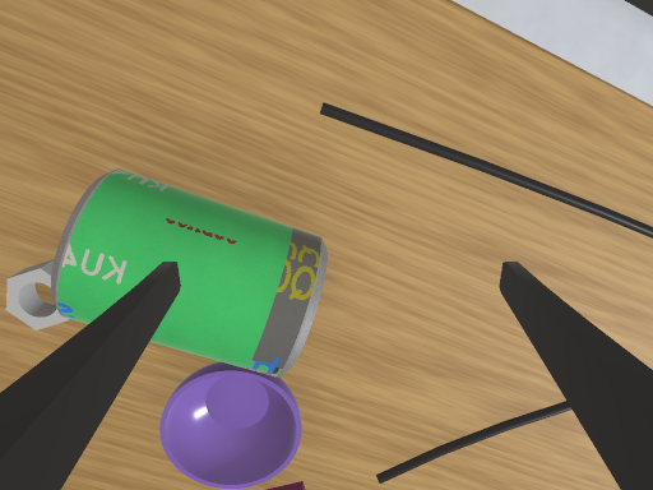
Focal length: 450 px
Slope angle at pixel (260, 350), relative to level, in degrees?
Approximately 18°.
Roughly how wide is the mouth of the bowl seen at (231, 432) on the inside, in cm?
Approximately 7.4 cm.
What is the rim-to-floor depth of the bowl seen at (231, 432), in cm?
Approximately 2.8 cm.
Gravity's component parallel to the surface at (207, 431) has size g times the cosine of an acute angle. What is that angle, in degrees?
Approximately 53°.
